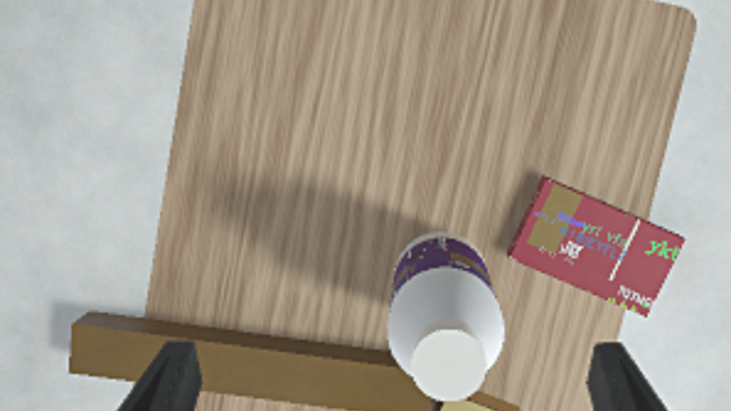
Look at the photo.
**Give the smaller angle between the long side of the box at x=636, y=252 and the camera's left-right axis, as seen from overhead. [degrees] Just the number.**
23

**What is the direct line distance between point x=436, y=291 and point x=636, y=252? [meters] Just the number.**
0.141

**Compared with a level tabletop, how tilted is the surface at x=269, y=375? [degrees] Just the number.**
0

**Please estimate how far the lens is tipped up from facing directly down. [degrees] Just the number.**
11

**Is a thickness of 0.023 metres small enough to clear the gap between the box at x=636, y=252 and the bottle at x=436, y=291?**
No

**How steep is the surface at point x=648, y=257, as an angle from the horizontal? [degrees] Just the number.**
0

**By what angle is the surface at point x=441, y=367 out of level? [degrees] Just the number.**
0

